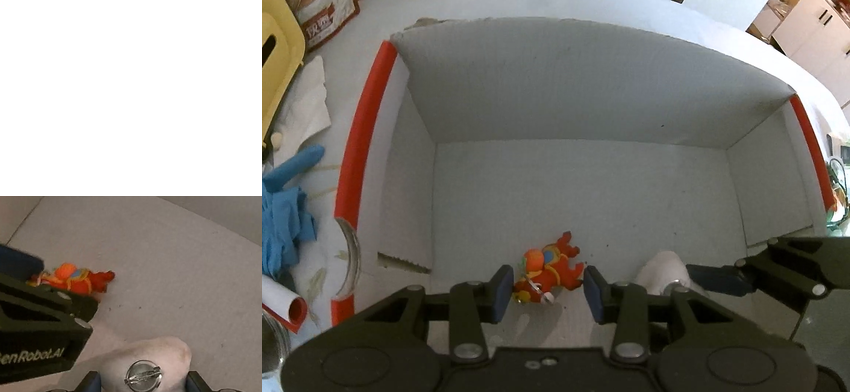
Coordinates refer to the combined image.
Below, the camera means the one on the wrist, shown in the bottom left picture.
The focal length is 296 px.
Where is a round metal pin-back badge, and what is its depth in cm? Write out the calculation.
Pixel: (149, 384)
Edges: (127, 370), (159, 384)
Size in the image = √((159 - 127)² + (384 - 370)²) = 35 px
True size ≈ 1.4 cm
Distance from the camera = focal length × true size / size in the image = 296 × 1.4 / 35 = 11.8 cm
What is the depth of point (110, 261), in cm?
21.8
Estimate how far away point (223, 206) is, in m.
0.195
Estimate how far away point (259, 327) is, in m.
0.193
